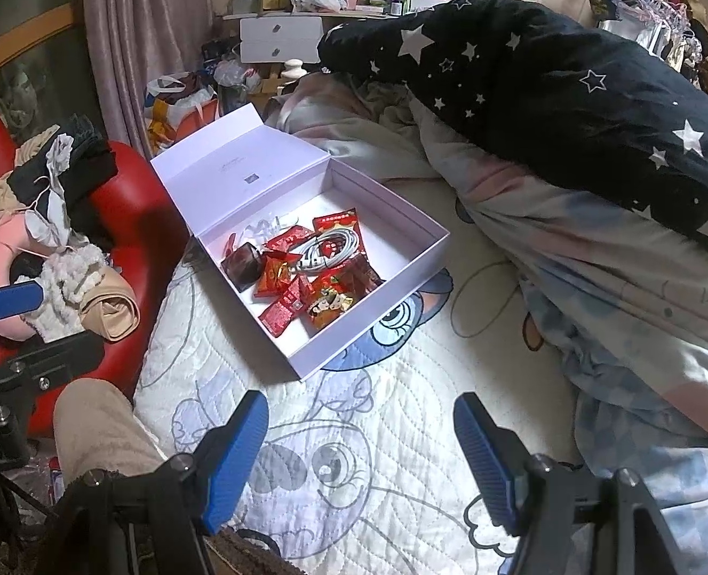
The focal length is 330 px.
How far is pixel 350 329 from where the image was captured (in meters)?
0.317

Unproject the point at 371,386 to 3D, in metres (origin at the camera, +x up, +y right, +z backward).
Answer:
(-0.094, 0.016, -0.302)

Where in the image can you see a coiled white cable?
(333, 249)

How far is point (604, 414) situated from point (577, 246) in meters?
0.166

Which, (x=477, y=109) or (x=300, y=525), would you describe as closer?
(x=300, y=525)

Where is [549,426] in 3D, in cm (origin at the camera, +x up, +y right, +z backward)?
(-13.6, 19.3, -26.1)

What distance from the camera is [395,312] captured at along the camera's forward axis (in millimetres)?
348

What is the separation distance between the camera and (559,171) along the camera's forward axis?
0.801 ft

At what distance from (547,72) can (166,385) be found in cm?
50.6

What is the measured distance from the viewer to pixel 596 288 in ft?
0.810

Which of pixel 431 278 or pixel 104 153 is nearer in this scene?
pixel 431 278

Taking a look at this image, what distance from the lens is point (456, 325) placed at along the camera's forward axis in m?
0.334

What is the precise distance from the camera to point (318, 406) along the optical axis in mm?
294

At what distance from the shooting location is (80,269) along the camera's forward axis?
516 mm

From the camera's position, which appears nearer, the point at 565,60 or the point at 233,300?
the point at 565,60

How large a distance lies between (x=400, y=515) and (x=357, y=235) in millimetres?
307

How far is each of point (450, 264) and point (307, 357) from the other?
0.204 m

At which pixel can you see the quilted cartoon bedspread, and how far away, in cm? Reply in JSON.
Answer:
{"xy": [362, 500], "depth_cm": 23.7}

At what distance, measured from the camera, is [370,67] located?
0.417m
